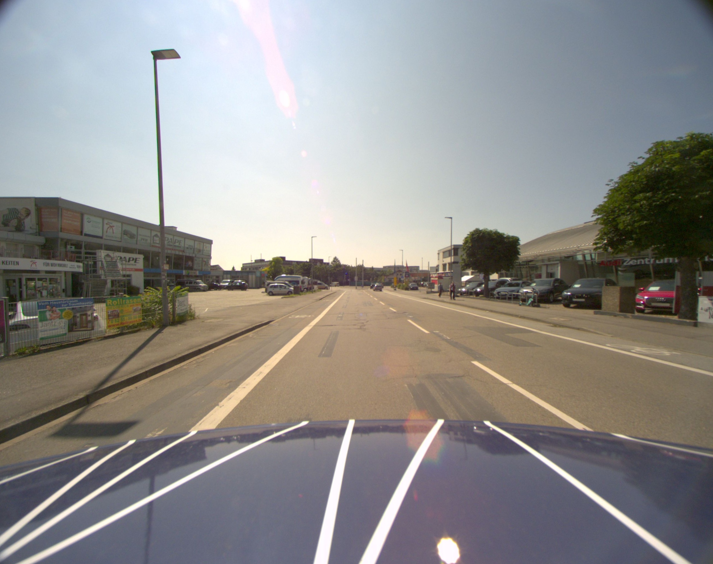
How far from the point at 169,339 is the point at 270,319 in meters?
5.43

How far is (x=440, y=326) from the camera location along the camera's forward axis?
33.4ft

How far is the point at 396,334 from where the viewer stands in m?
8.78

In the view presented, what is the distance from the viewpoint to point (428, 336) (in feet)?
27.1

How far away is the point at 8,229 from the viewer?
27.4 metres

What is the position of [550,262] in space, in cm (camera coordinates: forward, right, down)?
(2515, 1827, -174)

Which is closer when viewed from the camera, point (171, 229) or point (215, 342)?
point (215, 342)

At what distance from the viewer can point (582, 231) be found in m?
27.5

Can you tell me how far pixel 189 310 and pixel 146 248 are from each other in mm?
38027

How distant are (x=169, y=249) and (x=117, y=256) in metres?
16.5

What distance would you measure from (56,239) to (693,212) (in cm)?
4962

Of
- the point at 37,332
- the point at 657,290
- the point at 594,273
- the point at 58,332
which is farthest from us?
the point at 594,273

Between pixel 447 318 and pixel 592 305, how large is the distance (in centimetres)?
896

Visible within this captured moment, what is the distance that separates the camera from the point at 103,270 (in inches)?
1231

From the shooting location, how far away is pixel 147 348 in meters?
6.48

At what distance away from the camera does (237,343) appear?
786 centimetres

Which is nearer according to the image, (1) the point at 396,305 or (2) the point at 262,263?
(1) the point at 396,305

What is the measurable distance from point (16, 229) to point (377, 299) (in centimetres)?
3884

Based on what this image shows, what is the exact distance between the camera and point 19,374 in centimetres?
448

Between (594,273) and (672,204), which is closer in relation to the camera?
(672,204)

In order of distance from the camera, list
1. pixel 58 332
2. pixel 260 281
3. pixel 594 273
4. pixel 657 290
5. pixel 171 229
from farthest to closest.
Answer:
pixel 260 281 → pixel 171 229 → pixel 594 273 → pixel 657 290 → pixel 58 332

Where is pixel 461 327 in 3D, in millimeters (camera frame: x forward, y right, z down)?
(9957, 3943, 1732)

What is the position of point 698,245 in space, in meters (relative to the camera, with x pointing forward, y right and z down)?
(8.79, 11.12, -1.16)
